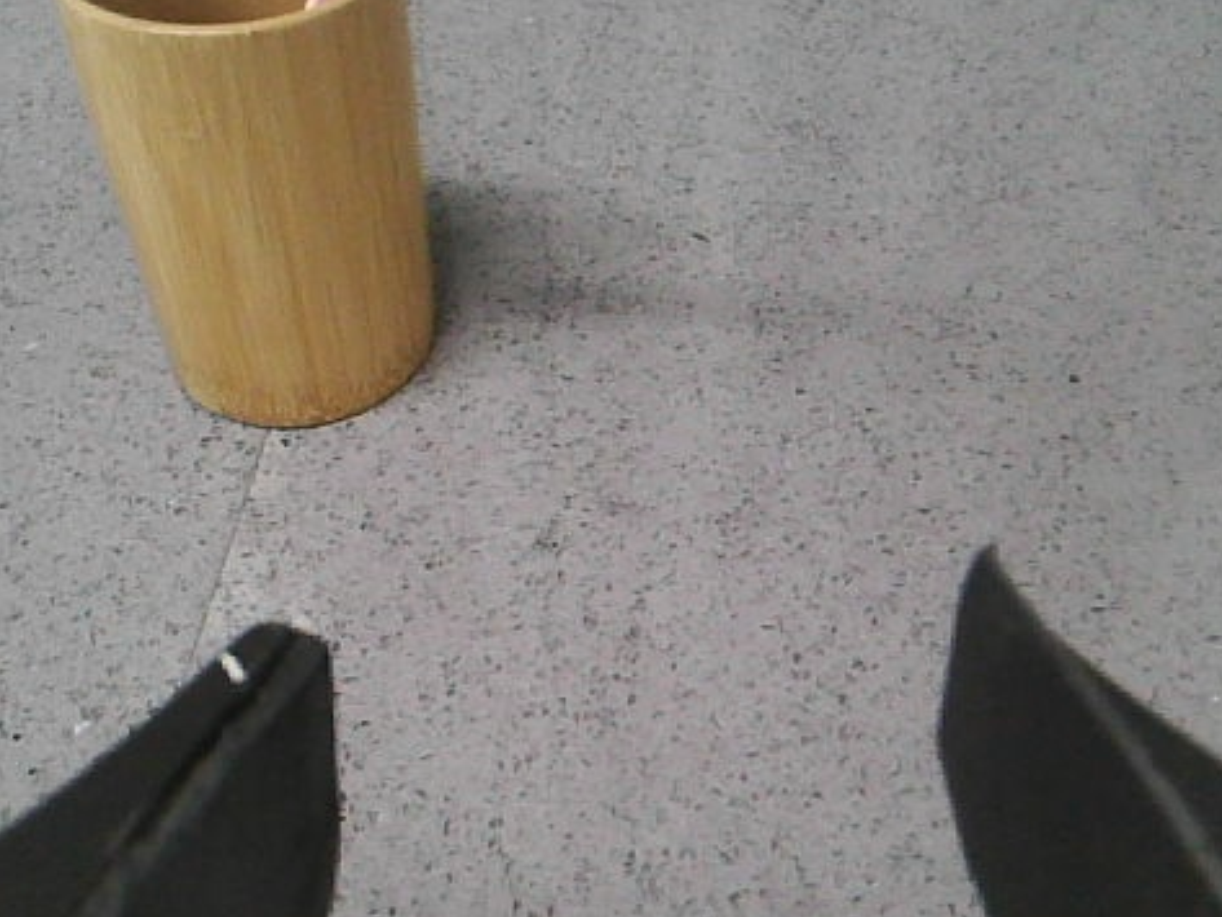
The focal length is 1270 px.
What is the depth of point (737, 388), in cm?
38.4
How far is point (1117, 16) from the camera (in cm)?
53.2
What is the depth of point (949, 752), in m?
0.113
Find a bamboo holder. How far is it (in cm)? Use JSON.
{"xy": [249, 114], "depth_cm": 29.2}
